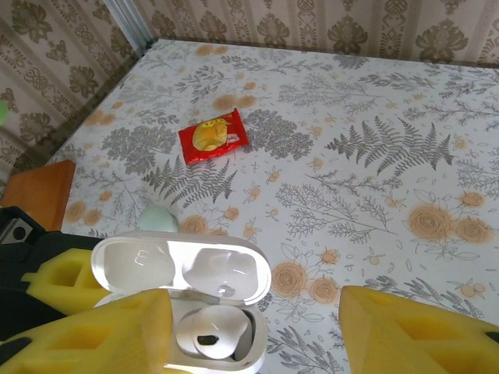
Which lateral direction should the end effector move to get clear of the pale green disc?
right
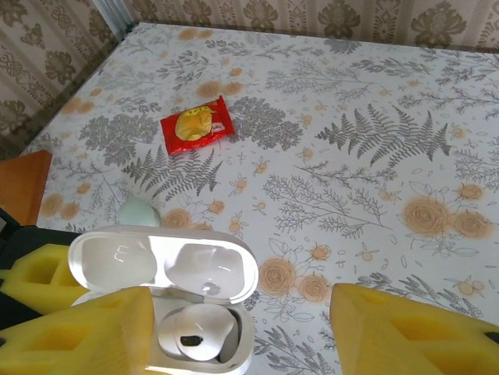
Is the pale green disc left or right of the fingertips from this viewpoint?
left
